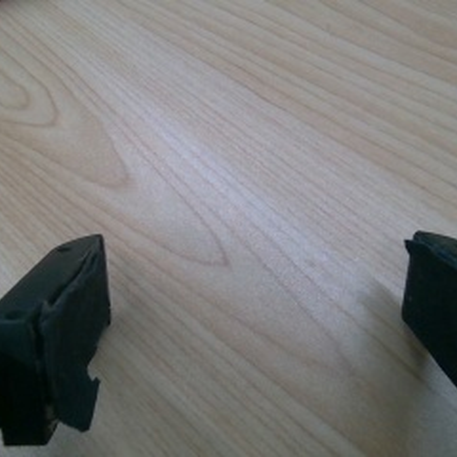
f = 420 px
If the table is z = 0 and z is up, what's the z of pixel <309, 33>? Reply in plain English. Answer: Relative to the table, the height of pixel <309, 33> is 0.0 cm.
